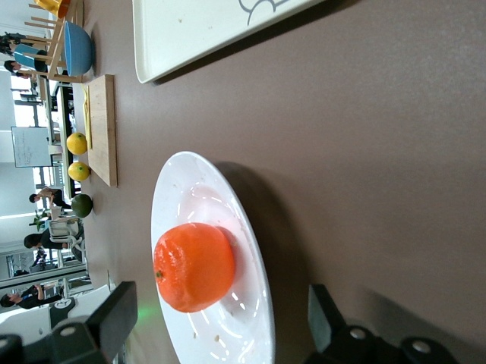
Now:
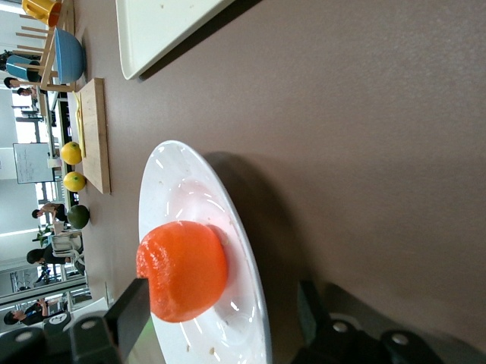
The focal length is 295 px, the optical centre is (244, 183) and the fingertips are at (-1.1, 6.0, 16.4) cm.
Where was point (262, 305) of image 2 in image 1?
[267, 300]
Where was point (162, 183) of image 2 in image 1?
[176, 186]
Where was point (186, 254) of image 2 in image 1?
[200, 254]
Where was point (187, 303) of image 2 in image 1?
[199, 296]
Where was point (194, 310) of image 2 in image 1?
[205, 302]
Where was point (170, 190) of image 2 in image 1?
[182, 193]
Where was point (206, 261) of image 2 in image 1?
[217, 260]
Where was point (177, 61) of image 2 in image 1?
[192, 74]
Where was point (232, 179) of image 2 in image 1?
[242, 187]
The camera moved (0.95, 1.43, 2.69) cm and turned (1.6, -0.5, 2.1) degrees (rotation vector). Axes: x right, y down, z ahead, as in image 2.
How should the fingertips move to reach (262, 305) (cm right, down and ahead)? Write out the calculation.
Same point in image 1: (267, 300)
Lens distortion: small, but the shift is too small to rely on once the turn is undone
Depth by eye ~ 14.0 cm
Right of the camera = (x - centre x) * depth / focal length = (262 - 244) * 14.0 / 295 = 0.9 cm
Down from the camera = (y - centre y) * depth / focal length = (305 - 183) * 14.0 / 295 = 5.8 cm
Offset = (right, down, depth) - fingertips = (0.9, 5.8, 14.0) - (-1.1, 6.0, 16.4) = (2.0, -0.2, -2.4) cm
Between the fingers? yes
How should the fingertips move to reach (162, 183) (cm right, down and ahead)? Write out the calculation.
Same point in image 1: (176, 186)
Lens distortion: small
Without the rotation = (176, 186) rotated by (-1.6, 0.5, -2.1) degrees = (179, 197)
Disparity in x = 179 - 162 = 17 px
Pixels from centre = 179 - 244 = -65 px
Depth = (focal length * move right - pixels from centre * move ahead) / disparity = (295 * 0.95 - (-65) * 2.69) / 17 = (280.25 - (-174.85)) / 17 = 455.1 / 17 = 26.8 cm
Right of the camera = (x - centre x) * depth / focal length = (162 - 244) * 26.8 / 295 = -7.4 cm
Down from the camera = (y - centre y) * depth / focal length = (183 - 183) * 26.8 / 295 = 0.0 cm
Offset = (right, down, depth) - fingertips = (-7.4, 0.0, 26.8) - (-1.1, 6.0, 16.4) = (-6.3, -6.0, 10.4) cm
Between the fingers? no
